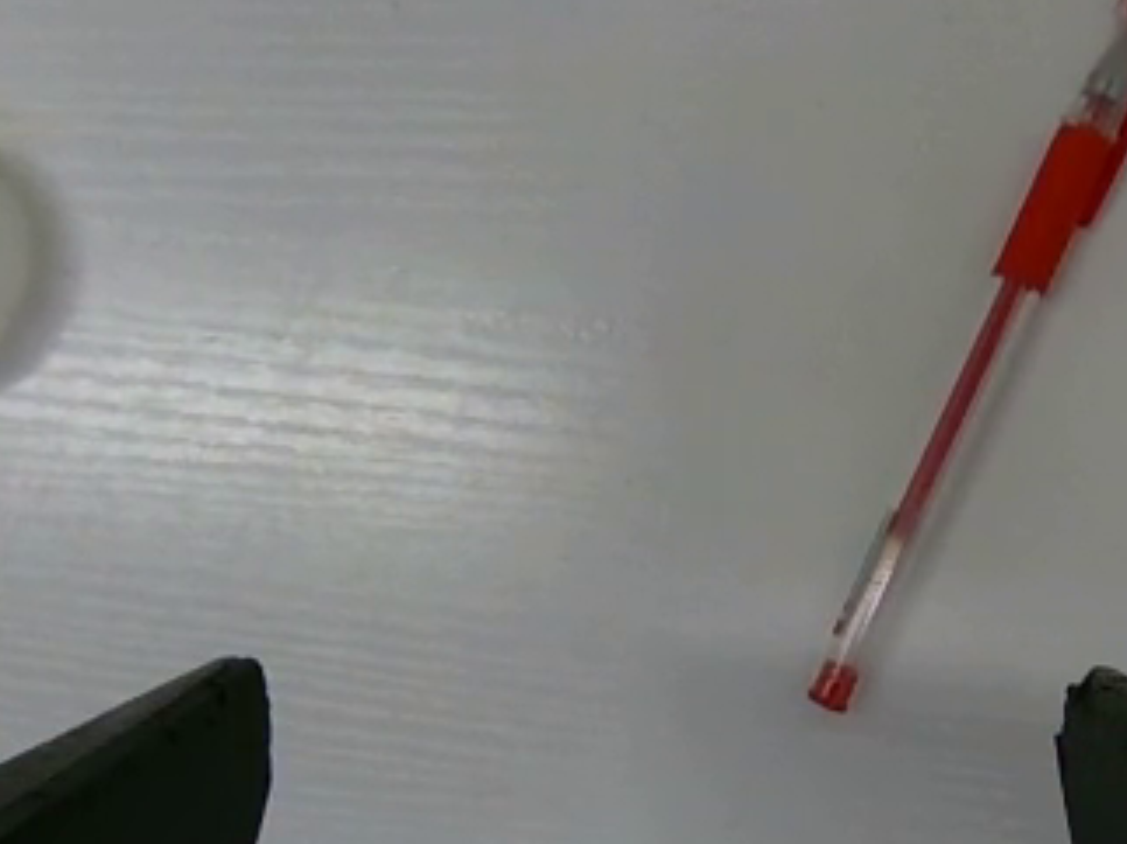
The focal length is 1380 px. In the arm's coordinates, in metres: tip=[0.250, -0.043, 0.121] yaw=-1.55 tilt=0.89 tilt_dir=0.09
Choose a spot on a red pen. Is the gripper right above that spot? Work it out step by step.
Red pen: pixel (1090, 145)
Going straight down, the gripper lands at: (738, 631)
Gap right in the picture ≈ 0.063 m
Gap up in the picture ≈ 0.087 m
Picture right, in the arm's axes = (cos(yaw), sin(yaw)) = (cos(-1.55), sin(-1.55)) = (0.021, -1.000)
Picture up, in the arm's axes = (-sin(yaw), cos(yaw)) = (1.000, 0.021)
Move = gap right · picture right + gap up · picture up = 0.063 · (0.021, -1.000) + 0.087 · (1.000, 0.021) = (0.088, -0.061) m
New position = tip + move = (0.250, -0.043) + (0.088, -0.061) = (0.338, -0.104) m
Distance to move = √(0.088² + (-0.061)²) = 0.107 m
Lined up (within 0.02 m)? 0.107 ≥ 0.02, so no
